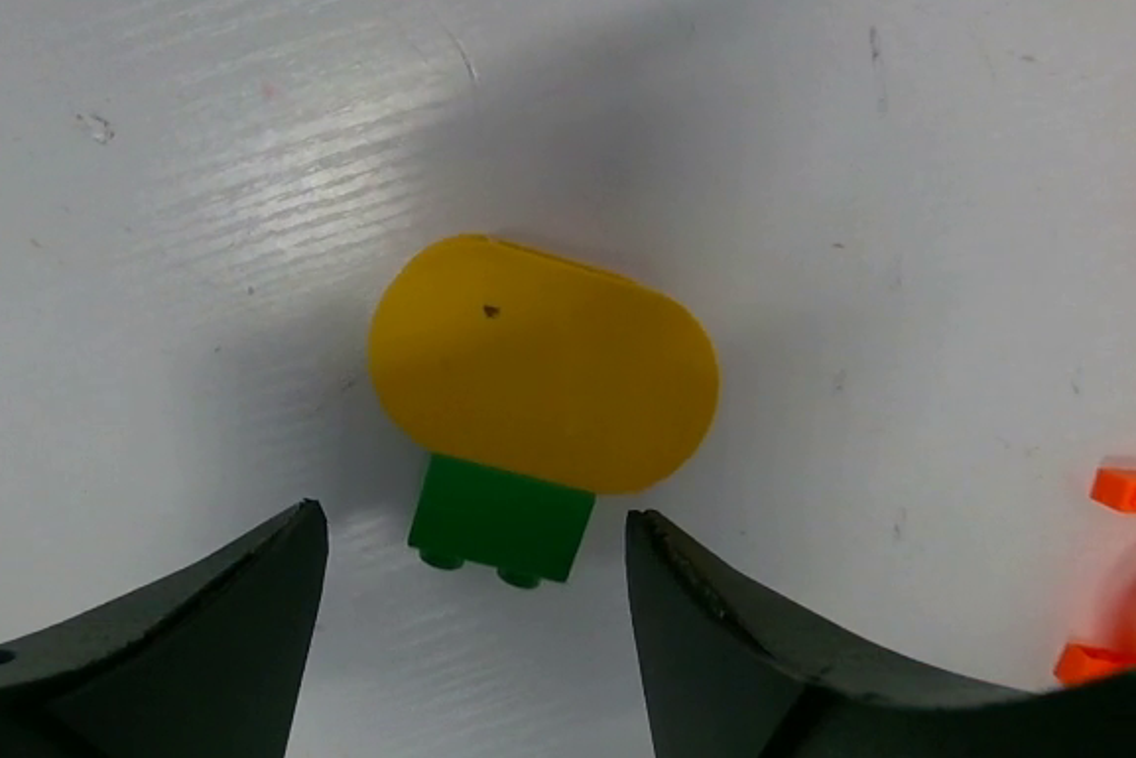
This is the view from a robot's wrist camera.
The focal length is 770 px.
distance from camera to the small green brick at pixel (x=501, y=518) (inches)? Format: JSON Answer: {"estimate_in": 6}
